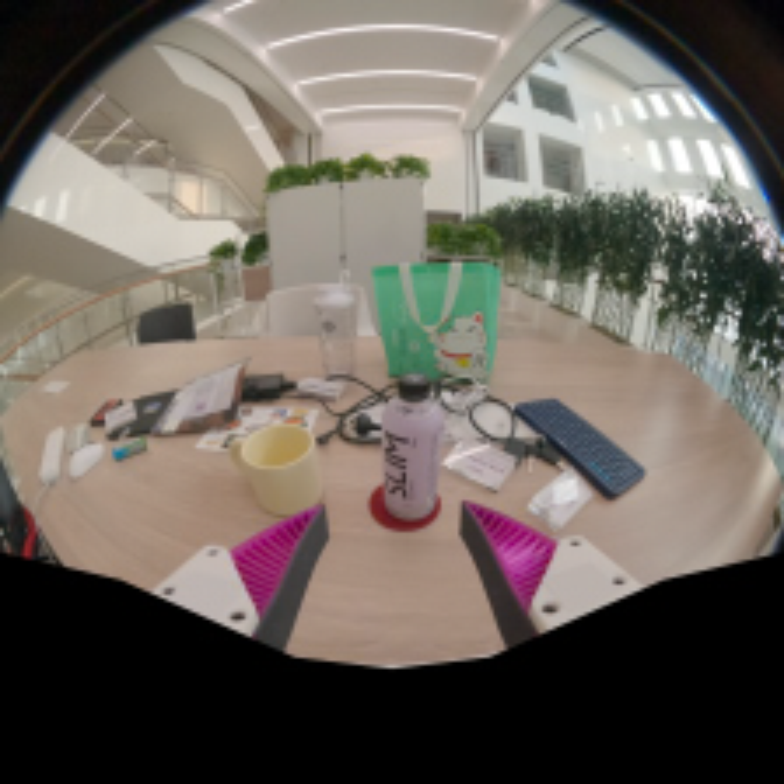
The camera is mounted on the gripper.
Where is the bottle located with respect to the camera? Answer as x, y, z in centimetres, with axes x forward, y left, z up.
(29.9, -2.1, -5.5)
